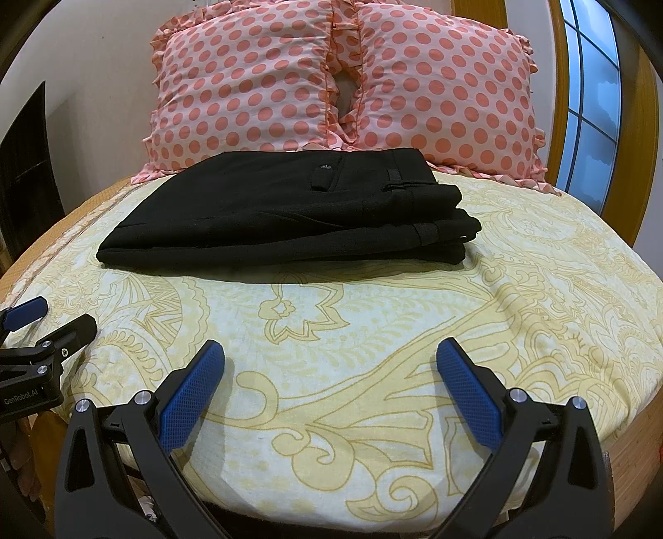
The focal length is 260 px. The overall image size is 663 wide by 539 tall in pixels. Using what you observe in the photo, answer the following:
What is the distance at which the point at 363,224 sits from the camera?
152mm

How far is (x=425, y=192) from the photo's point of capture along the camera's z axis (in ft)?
0.493

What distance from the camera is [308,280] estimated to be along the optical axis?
0.155 m

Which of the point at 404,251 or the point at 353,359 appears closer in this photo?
the point at 353,359

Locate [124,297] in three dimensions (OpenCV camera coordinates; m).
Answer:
(-0.150, 0.019, 0.141)

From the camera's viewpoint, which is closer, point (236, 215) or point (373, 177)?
point (236, 215)

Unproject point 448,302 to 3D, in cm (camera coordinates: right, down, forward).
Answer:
(6.8, 1.9, 13.6)

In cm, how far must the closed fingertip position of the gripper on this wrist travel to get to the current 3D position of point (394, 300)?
4.1

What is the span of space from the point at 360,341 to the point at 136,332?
127 millimetres

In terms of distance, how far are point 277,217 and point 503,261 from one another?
0.554ft

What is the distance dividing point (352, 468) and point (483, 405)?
5.0 centimetres

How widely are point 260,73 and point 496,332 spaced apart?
51.0 centimetres

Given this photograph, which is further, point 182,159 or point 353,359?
point 182,159

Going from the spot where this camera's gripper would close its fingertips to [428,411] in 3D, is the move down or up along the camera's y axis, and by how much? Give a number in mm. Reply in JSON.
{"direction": "down", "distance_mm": 20}

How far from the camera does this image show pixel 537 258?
17.1 cm

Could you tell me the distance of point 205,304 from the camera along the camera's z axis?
13.7 centimetres

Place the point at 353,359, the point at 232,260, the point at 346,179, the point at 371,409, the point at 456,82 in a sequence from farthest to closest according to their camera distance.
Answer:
the point at 456,82, the point at 346,179, the point at 232,260, the point at 353,359, the point at 371,409

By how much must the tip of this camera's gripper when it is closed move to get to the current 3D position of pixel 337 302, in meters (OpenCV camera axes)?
(0.002, -0.019, 0.011)

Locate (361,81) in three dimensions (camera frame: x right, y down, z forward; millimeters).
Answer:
(60, -370, 402)

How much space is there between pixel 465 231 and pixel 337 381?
0.403 ft

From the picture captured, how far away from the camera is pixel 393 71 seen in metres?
0.335

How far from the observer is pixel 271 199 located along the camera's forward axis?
0.202m

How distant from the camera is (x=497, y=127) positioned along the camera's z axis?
0.329 meters

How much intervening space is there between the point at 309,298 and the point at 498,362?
10.6cm

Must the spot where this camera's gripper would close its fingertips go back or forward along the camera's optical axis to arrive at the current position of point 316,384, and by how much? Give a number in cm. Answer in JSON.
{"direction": "back", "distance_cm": 2.9}

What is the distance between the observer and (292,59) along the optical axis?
35.0 centimetres

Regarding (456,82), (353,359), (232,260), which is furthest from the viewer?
(456,82)
